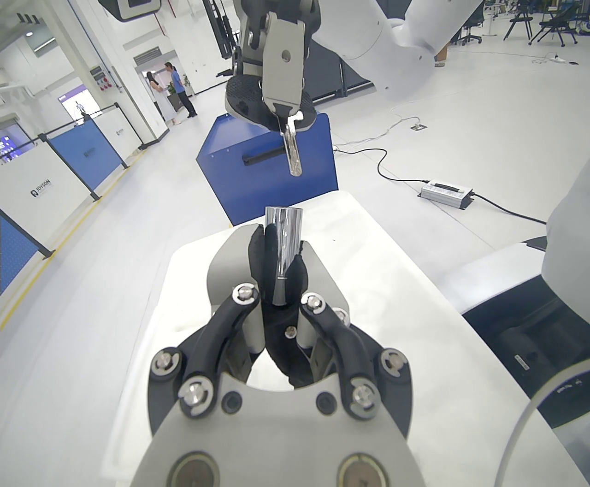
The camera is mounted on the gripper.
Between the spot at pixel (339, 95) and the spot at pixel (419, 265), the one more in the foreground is the spot at pixel (419, 265).
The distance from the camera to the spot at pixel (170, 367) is 0.07 m.
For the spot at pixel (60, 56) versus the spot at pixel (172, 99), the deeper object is the spot at pixel (172, 99).
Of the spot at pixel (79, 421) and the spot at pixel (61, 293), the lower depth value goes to the spot at pixel (79, 421).
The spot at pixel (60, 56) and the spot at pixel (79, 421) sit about 6.78 m from each other.
